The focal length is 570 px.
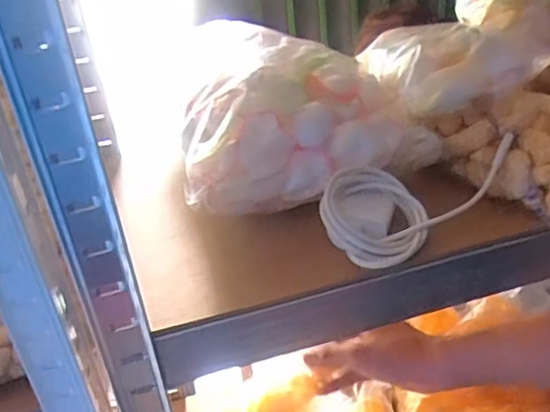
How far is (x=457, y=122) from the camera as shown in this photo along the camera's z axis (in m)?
0.475

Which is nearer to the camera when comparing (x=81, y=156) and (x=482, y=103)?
(x=81, y=156)

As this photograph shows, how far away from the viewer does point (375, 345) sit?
50.1 centimetres

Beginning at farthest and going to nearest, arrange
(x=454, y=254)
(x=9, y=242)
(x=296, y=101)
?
(x=296, y=101), (x=454, y=254), (x=9, y=242)

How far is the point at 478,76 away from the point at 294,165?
0.160m

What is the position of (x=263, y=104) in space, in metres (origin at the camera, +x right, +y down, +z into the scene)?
(-0.009, -0.079, 0.440)

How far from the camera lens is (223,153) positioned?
422mm

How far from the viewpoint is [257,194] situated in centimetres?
43.7

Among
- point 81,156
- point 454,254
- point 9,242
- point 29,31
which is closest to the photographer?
point 29,31

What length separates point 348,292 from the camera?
0.398m

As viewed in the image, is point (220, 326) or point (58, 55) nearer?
point (58, 55)

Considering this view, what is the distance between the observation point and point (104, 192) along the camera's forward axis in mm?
304

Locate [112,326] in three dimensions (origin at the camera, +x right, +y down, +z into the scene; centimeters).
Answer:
(-10.2, 7.6, 35.5)

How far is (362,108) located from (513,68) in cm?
12.2

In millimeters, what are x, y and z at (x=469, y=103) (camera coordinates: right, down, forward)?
(157, -83, 458)

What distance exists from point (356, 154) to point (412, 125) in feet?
0.179

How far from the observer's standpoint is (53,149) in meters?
0.288

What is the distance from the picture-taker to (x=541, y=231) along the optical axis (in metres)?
0.425

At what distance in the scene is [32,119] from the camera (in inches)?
10.95

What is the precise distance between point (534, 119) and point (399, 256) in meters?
0.163

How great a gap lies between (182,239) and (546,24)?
40.6cm

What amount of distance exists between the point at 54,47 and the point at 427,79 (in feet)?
0.942

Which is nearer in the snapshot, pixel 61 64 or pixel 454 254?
pixel 61 64
